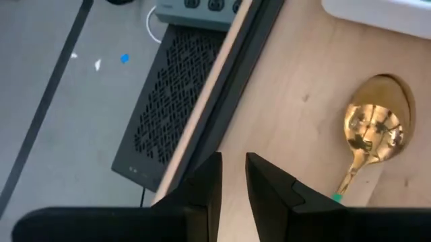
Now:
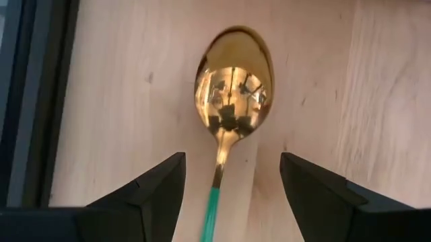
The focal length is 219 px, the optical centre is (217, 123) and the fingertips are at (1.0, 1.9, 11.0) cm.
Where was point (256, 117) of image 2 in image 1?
[388, 150]
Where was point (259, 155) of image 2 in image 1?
[379, 180]
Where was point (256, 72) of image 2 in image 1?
[396, 112]
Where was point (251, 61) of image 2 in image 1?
[393, 103]
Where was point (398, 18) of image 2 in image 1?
out of view
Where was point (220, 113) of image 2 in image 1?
[356, 138]
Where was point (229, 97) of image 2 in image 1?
[367, 128]
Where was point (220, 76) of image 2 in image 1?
[362, 109]
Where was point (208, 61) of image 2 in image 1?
[355, 96]
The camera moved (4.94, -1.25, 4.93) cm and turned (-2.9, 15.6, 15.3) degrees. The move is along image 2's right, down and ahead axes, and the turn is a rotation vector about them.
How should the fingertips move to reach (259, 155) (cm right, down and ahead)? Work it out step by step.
In image 1: (379, 180)
Lens distortion: small
Without the rotation = (379, 180) rotated by (2.9, -15.6, -15.3) degrees = (306, 130)
Disparity in x = 306 - 259 = 47 px
Pixels from centre = 306 - 217 = 89 px
Depth = (focal length * move right - pixels from centre * move ahead) / disparity = (219 * 4.94 - 89 * 4.93) / 47 = (1081.86 - 438.77) / 47 = 643.09 / 47 = 13.7 cm
Right of the camera = (x - centre x) * depth / focal length = (259 - 217) * 13.7 / 219 = 2.6 cm
Down from the camera = (y - centre y) * depth / focal length = (155 - 123) * 13.7 / 219 = 2.0 cm
From the fingertips = (right, down, depth) - fingertips = (2.6, 2.0, 13.7) - (1.0, 1.9, 11.0) = (1.6, 0.1, 2.7) cm
Between the fingers? no
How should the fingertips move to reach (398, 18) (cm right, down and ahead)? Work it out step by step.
In image 1: out of view, so can't triangulate
Estimated depth: about 13.1 cm
Right of the camera: about 11.0 cm
Down from the camera: about -6.4 cm
From the fingertips = (right, down, depth) - fingertips = (11.0, -6.4, 13.1) - (1.0, 1.9, 11.0) = (10.0, -8.3, 2.1) cm
Between the fingers? no
